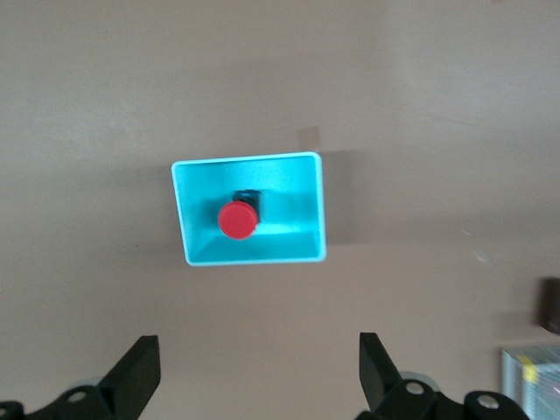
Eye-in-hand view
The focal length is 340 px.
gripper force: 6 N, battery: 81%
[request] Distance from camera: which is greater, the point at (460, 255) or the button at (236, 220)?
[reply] The point at (460, 255)
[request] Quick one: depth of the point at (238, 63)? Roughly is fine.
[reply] ~37 centimeters
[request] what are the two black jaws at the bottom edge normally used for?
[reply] gripping and picking things up
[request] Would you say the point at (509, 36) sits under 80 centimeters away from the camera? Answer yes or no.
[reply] Yes
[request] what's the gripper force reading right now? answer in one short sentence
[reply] the gripper force is 6 N.
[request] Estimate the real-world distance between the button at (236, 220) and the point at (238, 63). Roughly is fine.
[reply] ~17 centimeters
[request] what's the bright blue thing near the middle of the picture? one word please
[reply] tray
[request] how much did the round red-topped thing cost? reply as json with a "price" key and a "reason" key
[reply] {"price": null, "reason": "can't tell the price from a photo"}
